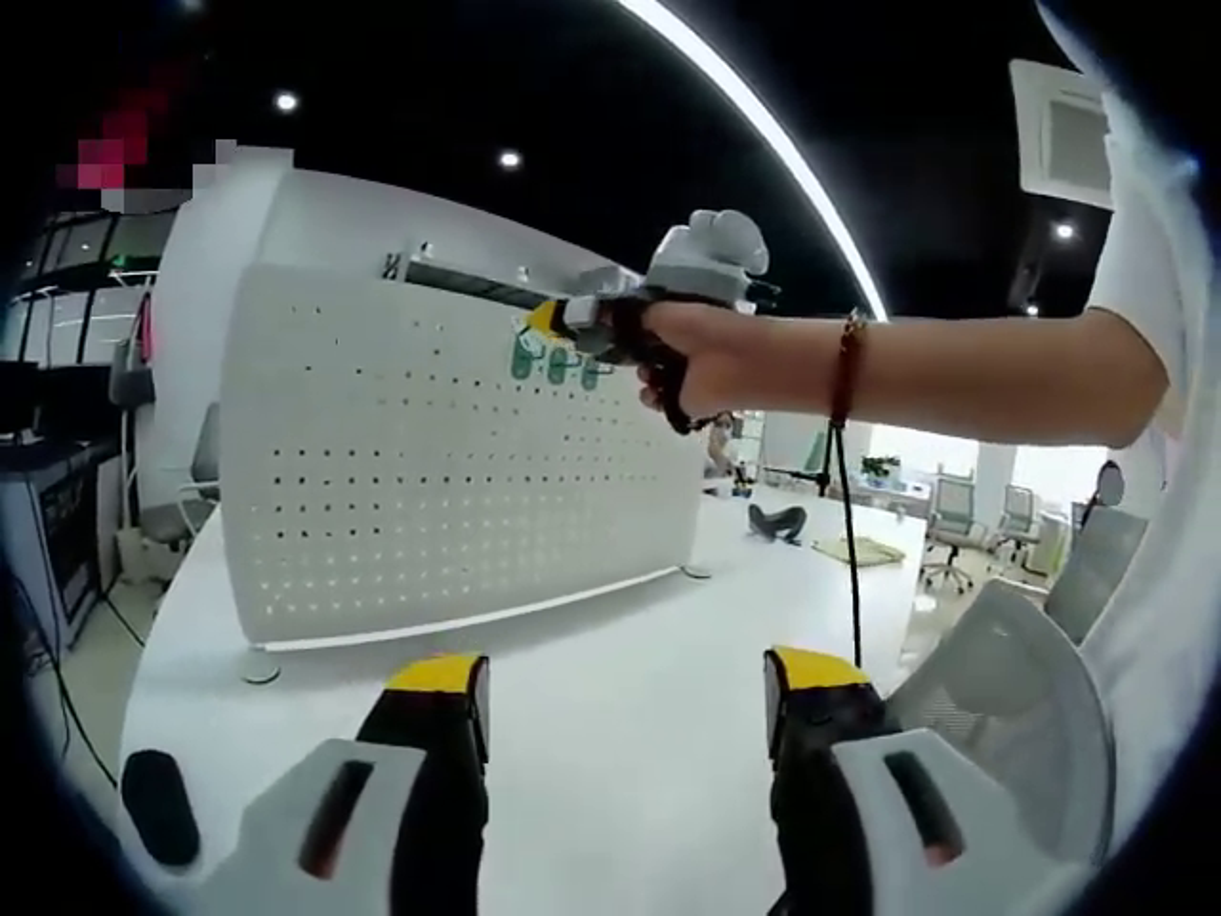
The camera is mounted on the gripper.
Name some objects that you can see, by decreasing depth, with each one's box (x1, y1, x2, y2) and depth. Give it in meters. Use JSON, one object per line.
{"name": "green potted plant", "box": [860, 456, 900, 487], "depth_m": 3.573}
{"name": "gray mesh chair", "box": [921, 475, 977, 593], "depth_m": 2.775}
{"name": "black curved object", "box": [748, 504, 807, 544], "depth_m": 1.033}
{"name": "folded green cloth", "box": [813, 536, 906, 567], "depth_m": 0.904}
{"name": "white pegboard", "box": [221, 265, 702, 645], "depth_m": 0.346}

